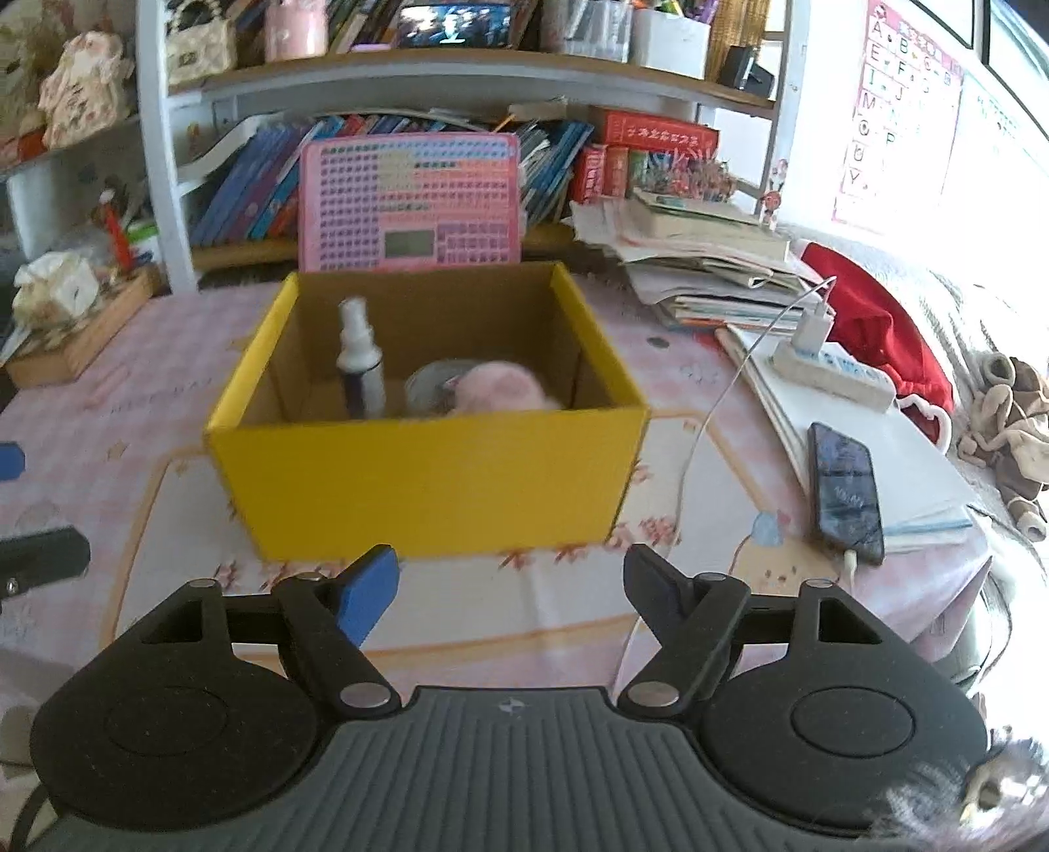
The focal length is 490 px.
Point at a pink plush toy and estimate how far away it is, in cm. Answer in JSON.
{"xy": [497, 386], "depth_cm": 28.8}
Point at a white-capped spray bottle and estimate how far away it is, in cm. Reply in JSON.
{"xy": [358, 362], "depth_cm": 34.8}
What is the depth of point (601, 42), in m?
0.49
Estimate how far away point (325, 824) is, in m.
0.03
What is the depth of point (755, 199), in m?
0.72
